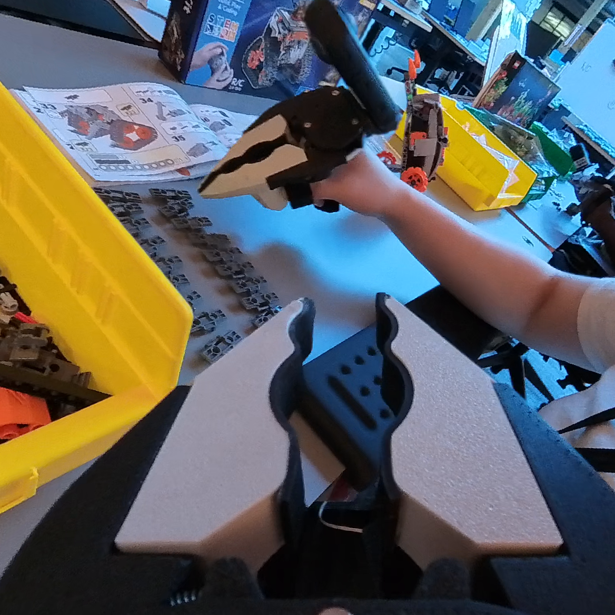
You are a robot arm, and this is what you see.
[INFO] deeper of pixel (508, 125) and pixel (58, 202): Pixel (508, 125)
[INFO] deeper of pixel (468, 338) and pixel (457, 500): Pixel (468, 338)
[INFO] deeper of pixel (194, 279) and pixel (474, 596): Pixel (194, 279)
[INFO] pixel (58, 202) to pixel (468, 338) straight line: 39.8cm
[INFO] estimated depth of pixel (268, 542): 7.0cm
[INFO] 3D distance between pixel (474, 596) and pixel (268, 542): 3.4cm
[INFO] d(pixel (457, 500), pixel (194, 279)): 32.4cm
